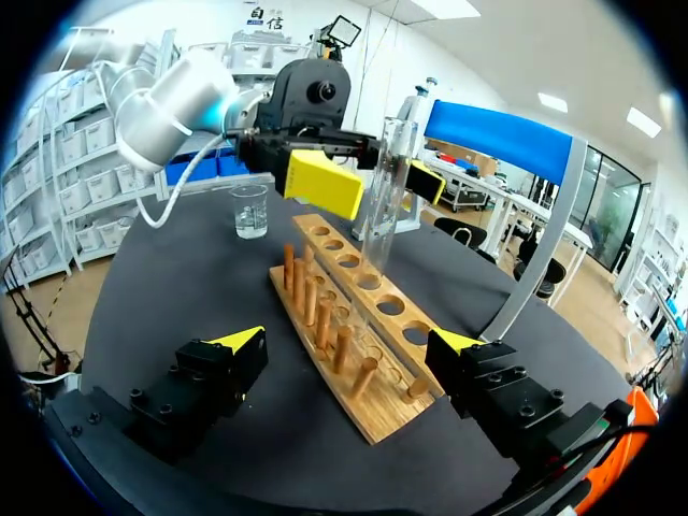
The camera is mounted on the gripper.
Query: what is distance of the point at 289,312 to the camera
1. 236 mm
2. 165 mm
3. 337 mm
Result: 1. 236 mm
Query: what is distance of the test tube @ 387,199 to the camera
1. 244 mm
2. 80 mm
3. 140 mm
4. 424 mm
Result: 3. 140 mm
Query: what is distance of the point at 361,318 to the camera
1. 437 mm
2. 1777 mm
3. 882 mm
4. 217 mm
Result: 4. 217 mm
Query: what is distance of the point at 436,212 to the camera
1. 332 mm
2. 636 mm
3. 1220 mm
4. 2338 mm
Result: 4. 2338 mm
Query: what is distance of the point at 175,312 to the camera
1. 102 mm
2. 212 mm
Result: 2. 212 mm
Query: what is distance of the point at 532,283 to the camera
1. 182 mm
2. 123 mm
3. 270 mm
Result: 1. 182 mm
